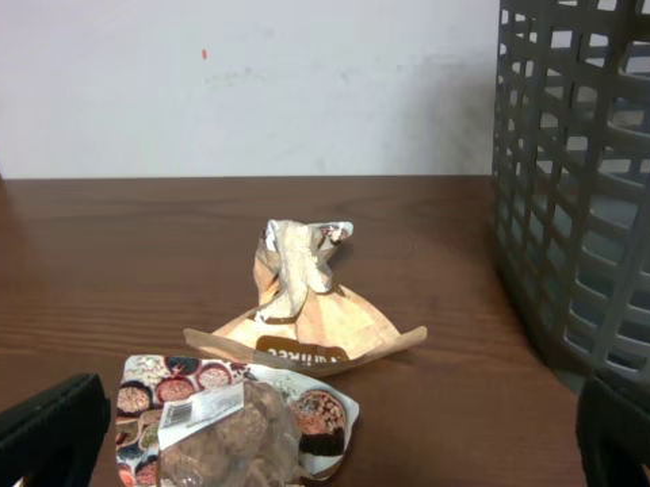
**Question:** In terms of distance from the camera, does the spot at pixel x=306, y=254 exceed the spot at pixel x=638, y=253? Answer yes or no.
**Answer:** Yes.

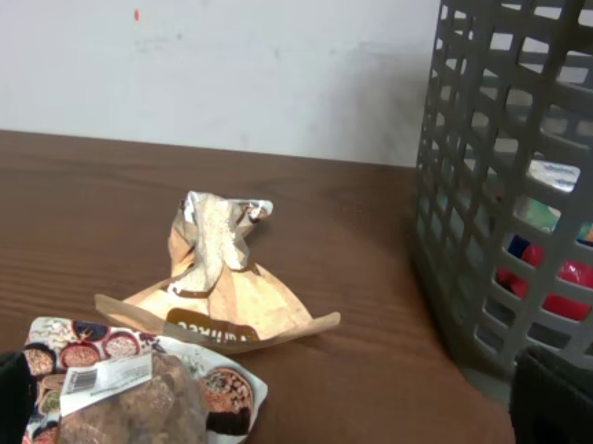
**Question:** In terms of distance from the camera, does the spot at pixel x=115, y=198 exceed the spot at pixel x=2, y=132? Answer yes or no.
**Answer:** No.

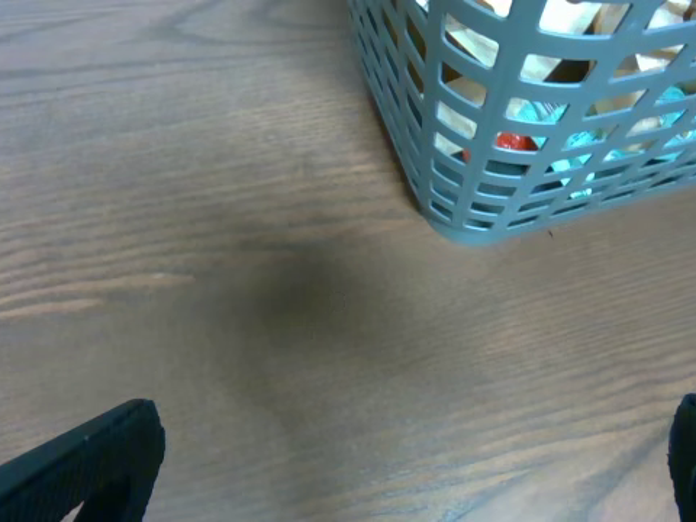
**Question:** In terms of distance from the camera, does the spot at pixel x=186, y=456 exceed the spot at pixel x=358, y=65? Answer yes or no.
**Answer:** No.

